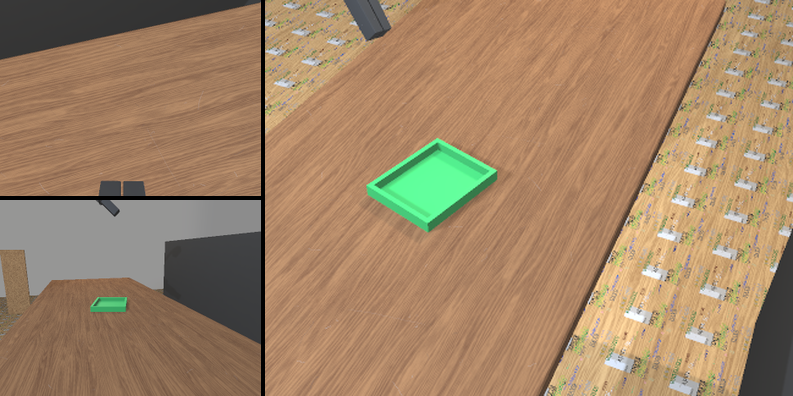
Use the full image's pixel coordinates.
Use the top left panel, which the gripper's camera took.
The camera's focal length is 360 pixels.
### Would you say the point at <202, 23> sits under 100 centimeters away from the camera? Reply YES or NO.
YES

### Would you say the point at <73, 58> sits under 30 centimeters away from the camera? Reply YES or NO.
NO

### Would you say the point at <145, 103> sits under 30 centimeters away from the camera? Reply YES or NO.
NO

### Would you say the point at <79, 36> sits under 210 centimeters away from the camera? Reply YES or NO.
YES

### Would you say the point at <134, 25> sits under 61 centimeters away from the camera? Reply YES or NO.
NO

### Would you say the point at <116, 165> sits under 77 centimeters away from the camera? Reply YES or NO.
YES

